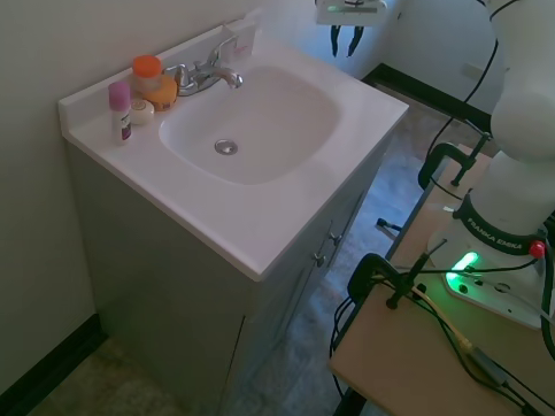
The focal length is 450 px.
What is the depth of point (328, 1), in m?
1.22
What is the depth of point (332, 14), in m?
1.24
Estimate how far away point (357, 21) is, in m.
1.26
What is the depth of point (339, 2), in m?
1.23
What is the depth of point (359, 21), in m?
1.26
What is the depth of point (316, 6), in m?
1.24
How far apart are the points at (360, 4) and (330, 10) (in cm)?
8.0
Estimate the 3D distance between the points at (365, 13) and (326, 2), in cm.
11.5
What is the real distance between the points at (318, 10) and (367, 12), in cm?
13.3
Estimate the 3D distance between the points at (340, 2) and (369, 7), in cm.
8.3
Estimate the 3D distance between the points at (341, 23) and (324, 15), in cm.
5.6
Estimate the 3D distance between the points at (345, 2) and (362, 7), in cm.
5.4
